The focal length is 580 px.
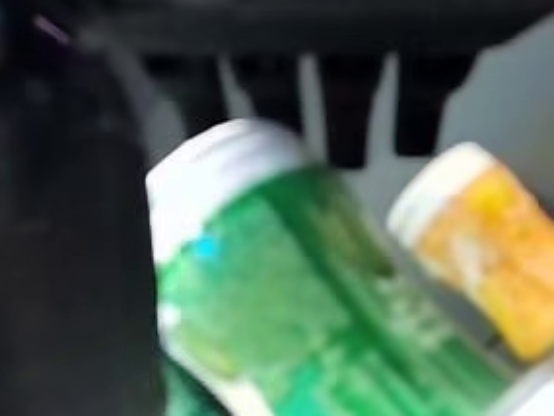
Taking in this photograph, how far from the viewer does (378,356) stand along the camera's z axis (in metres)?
0.11

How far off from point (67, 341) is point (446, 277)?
180 millimetres

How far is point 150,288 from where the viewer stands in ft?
0.26

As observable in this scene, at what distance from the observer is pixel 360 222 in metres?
0.13

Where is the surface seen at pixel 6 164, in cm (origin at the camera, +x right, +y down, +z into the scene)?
(-2.6, -0.4, 6.0)

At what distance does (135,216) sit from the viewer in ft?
0.25

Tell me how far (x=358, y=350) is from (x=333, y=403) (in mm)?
10

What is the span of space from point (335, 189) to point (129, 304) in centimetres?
6.1

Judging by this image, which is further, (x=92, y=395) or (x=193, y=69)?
(x=193, y=69)

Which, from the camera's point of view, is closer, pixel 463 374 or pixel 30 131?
pixel 30 131

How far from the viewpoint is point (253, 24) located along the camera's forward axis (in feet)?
0.21

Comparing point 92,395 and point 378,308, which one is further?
point 378,308

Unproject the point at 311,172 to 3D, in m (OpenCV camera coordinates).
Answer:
(0.008, -0.008, 0.125)

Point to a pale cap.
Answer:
[436,187]

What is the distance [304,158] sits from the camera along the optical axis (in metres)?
0.13

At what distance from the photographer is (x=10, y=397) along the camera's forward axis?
0.222ft

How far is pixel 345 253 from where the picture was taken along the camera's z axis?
119 mm

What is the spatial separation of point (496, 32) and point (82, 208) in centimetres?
5.3
